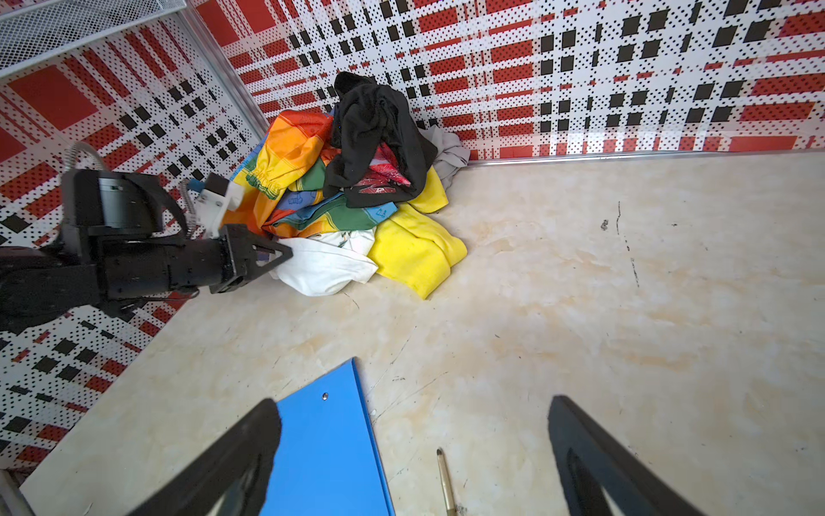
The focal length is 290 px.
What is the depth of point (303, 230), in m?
0.50
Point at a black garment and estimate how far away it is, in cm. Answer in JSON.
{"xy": [374, 119], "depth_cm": 45.1}
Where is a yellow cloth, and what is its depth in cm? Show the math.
Pixel: (414, 253)
Opposite edges: (395, 280), (434, 221)
Apparent size = sqrt((434 - 395)^2 + (280 - 221)^2) = 71 px
Physical size: about 10.8 cm
Distance from the camera = focal length * physical size / apparent size = 290 * 10.8 / 71 = 44.1 cm
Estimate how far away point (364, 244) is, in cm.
46.1
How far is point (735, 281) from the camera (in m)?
0.31
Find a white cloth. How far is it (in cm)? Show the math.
Pixel: (328, 262)
Opposite edges: (320, 235), (327, 294)
Apparent size = sqrt((327 - 320)^2 + (294 - 235)^2) = 59 px
Physical size: about 9.3 cm
Distance from the camera = focal length * physical size / apparent size = 290 * 9.3 / 59 = 45.7 cm
